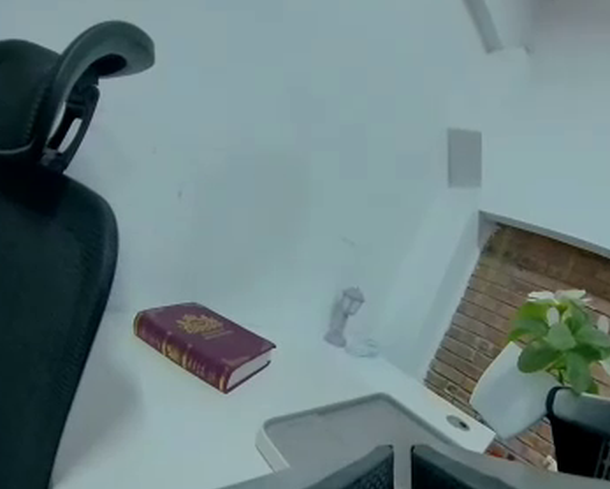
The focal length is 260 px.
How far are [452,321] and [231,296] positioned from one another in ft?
2.873

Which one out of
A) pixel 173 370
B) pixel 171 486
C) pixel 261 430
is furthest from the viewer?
pixel 173 370

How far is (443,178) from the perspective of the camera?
95.1 centimetres

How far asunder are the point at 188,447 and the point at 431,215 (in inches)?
39.28

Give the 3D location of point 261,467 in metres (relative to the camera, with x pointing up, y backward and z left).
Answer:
(-0.252, -0.255, 0.072)

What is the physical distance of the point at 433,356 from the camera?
0.973 metres

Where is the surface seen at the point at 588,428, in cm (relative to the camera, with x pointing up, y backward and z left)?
(-11.8, -8.2, -18.7)

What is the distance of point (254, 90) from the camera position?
57.5cm

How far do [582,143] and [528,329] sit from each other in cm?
104.8

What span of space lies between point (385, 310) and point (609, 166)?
99.4 centimetres

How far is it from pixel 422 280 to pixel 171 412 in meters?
0.885

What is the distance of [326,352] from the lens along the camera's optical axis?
689mm

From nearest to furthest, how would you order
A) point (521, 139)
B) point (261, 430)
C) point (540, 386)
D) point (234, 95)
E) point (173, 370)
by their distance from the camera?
1. point (540, 386)
2. point (261, 430)
3. point (173, 370)
4. point (234, 95)
5. point (521, 139)

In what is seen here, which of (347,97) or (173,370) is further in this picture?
(347,97)

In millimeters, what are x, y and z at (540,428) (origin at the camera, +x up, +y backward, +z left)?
(-626, -530, -803)

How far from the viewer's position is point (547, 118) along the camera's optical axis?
2.545 ft

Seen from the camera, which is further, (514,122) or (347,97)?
(514,122)

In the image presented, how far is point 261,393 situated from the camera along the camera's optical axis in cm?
41.6

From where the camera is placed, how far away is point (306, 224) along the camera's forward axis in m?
0.718

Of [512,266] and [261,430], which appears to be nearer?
[261,430]

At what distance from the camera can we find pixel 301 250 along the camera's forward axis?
72.5 cm

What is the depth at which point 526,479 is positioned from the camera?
0.115 feet

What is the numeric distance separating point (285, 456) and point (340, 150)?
681mm
